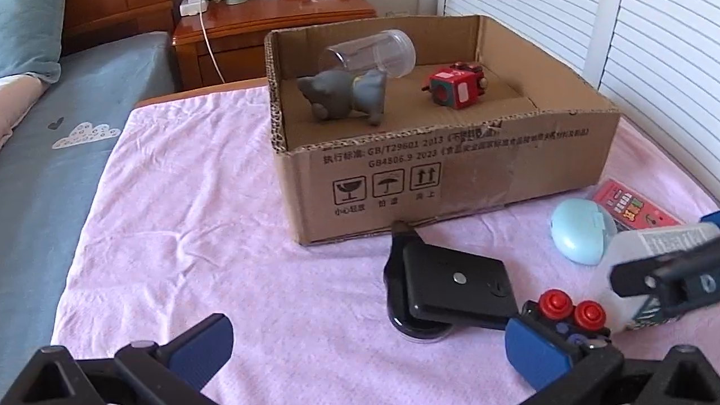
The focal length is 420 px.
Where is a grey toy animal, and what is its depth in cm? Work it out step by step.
Position in the image: (334, 93)
Edges: (300, 90), (384, 98)
Span in pixels = sqrt((384 - 300)^2 + (98 - 90)^2) = 84 px
Real span ≈ 7.0 cm
Distance from the camera = focal length * real span / span in pixels = 420 * 7.0 / 84 = 35.0 cm
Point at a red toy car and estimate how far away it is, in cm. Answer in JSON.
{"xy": [457, 85], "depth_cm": 35.5}
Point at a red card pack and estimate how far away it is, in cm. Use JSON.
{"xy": [631, 210], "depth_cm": 28.7}
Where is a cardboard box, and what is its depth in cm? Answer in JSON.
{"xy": [541, 131], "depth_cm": 25.7}
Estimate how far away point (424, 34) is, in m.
0.44
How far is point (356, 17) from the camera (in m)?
0.88
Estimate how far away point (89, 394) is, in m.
0.06
